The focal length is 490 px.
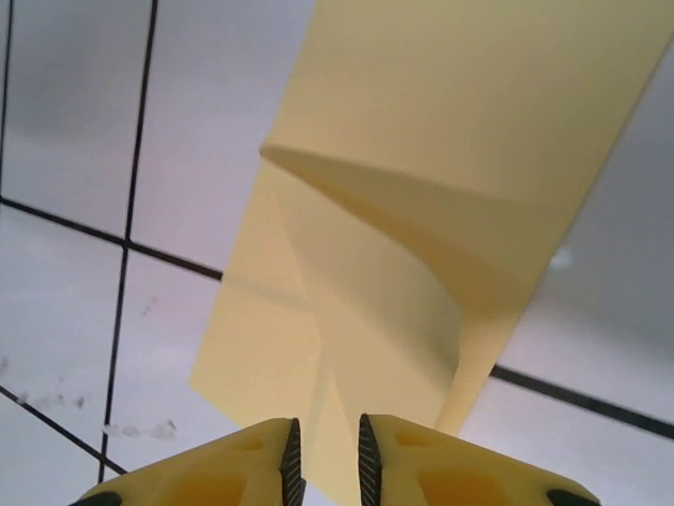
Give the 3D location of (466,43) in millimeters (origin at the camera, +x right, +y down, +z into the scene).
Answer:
(35, -56, 132)

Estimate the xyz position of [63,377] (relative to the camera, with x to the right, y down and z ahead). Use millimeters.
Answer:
(-130, 60, 226)

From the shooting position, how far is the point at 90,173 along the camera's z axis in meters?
0.208

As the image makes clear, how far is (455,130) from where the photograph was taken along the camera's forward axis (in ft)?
0.441

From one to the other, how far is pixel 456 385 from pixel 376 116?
3.18 inches

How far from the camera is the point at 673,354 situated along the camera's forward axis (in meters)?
0.114

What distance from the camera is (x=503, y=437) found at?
0.133 meters

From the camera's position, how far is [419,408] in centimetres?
14.3

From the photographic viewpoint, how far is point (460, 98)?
13.4 centimetres

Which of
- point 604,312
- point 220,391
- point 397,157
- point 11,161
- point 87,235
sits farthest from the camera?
point 11,161

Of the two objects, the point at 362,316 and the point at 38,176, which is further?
the point at 38,176

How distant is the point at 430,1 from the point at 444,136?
0.122ft

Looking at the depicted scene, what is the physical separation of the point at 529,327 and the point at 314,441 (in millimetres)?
79

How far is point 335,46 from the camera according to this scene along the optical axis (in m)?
0.150

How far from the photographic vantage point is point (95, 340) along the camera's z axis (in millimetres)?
213

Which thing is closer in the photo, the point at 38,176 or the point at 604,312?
the point at 604,312

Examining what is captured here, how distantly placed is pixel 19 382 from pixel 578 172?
27.0 cm

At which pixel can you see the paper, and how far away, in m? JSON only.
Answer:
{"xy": [419, 207], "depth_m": 0.141}
